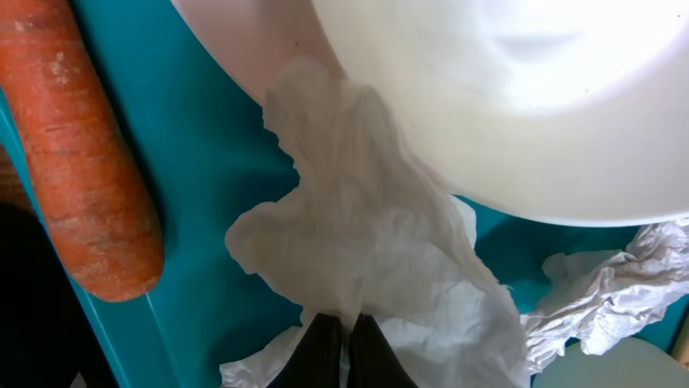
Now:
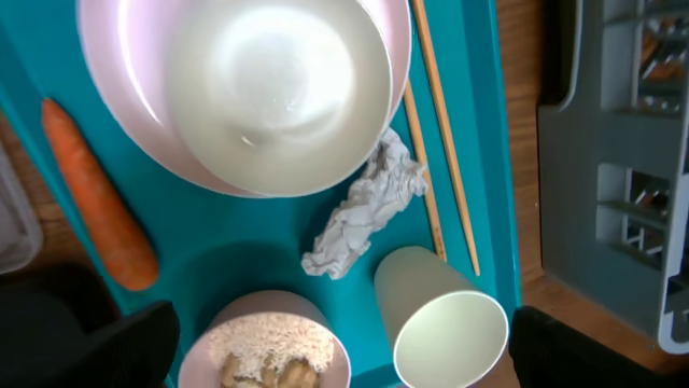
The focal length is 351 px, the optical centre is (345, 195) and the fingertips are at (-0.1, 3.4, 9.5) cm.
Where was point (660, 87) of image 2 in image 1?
out of view
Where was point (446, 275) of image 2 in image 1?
out of view
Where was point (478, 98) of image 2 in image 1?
out of view
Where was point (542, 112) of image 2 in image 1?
out of view
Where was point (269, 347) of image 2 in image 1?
out of view
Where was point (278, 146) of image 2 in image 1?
[471, 62]
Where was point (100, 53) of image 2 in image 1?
out of view
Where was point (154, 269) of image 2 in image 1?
[151, 268]
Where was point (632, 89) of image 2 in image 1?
out of view
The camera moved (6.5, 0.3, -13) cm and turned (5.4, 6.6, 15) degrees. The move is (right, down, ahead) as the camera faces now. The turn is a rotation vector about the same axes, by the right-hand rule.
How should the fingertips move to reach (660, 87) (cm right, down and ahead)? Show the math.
Same point in image 1: out of view, so can't triangulate
Depth by eye ≈ 18.6 cm
Right of the camera ≈ 16.9 cm
Down from the camera ≈ -5.8 cm
Offset = (right, down, depth) - fingertips = (16.9, -5.8, 18.6) - (-0.1, 3.4, 9.5) = (17.0, -9.2, 9.1) cm
Between the fingers? no
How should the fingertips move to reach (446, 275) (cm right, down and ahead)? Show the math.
Same point in image 1: out of view, so can't triangulate
Depth by eye ≈ 22.5 cm
Right of the camera = (x - centre x) * depth / focal length = (446 - 345) * 22.5 / 351 = 6.5 cm
Down from the camera = (y - centre y) * depth / focal length = (275 - 195) * 22.5 / 351 = 5.1 cm
Offset = (right, down, depth) - fingertips = (6.5, 5.1, 22.5) - (-0.1, 3.4, 9.5) = (6.6, 1.7, 13.0) cm
Between the fingers? no
